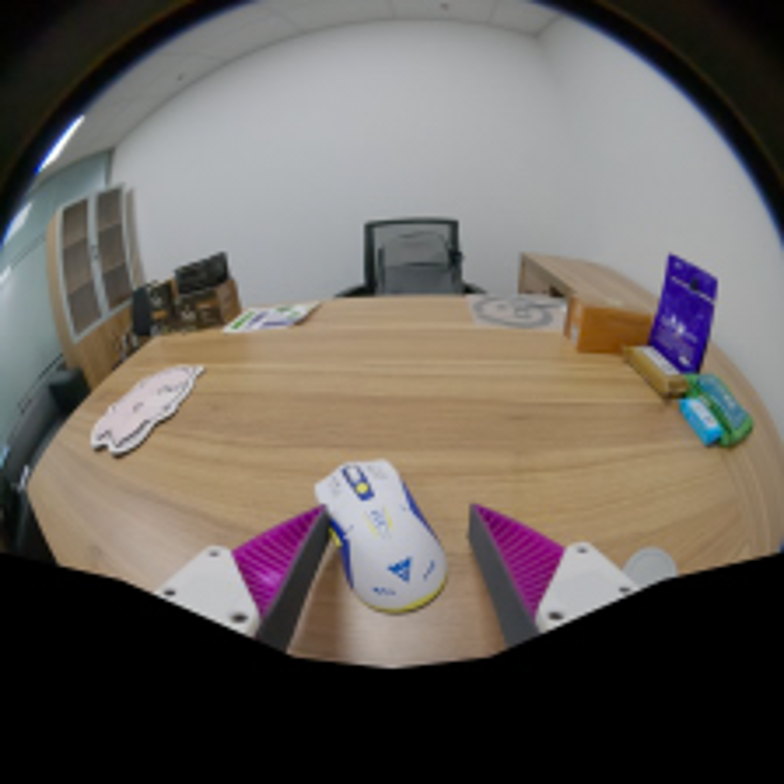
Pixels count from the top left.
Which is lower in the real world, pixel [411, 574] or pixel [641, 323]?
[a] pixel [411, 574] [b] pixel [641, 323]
a
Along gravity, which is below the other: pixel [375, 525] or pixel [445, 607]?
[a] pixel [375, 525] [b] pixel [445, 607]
b
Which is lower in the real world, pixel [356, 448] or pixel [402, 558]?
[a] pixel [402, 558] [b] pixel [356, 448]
b
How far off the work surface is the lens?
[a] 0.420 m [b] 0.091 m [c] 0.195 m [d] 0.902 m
c
